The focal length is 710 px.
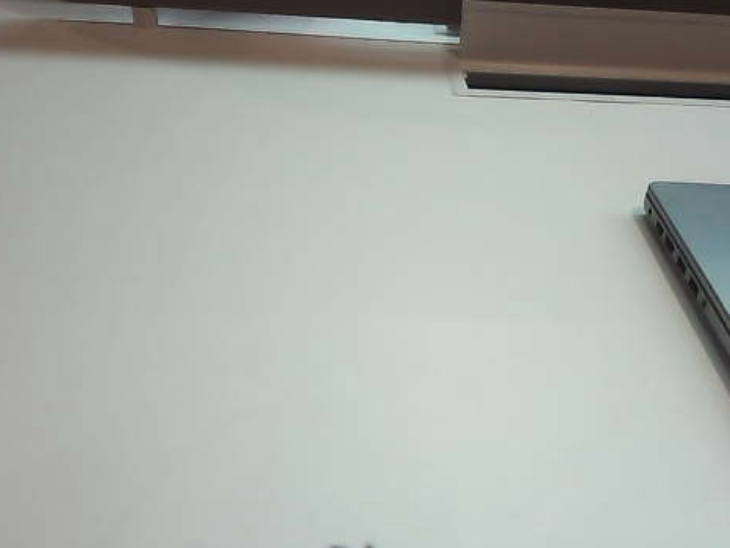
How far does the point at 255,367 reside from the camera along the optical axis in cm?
32.5

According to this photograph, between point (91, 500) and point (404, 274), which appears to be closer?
point (91, 500)

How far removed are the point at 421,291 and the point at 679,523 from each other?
172 millimetres

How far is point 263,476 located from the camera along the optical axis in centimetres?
27.3

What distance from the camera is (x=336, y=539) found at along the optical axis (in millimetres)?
250

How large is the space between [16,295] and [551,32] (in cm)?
55.4

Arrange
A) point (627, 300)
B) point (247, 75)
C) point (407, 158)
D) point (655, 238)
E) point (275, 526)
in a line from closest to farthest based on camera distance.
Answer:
point (275, 526) < point (627, 300) < point (655, 238) < point (407, 158) < point (247, 75)

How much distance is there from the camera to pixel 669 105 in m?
0.63

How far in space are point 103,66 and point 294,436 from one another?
48.6 cm

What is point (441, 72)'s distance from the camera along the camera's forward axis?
0.68m

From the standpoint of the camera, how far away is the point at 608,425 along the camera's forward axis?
29.8cm

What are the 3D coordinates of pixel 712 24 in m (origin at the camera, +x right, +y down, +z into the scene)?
(0.346, -0.250, 0.693)

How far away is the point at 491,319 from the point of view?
35.9 cm

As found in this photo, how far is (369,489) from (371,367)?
0.229ft

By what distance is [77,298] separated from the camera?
0.37m

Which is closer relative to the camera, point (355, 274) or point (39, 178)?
point (355, 274)

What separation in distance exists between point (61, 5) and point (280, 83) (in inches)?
13.09

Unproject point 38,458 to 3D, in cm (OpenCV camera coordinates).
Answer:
(-12.4, 7.0, 28.1)

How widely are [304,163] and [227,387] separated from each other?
0.23m

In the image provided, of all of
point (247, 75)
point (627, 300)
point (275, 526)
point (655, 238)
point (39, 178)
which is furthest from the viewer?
point (247, 75)

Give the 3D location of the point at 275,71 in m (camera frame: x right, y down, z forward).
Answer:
(-0.081, -0.187, 0.667)

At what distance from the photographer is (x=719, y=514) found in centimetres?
25.9

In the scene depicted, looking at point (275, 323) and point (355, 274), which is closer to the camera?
point (275, 323)
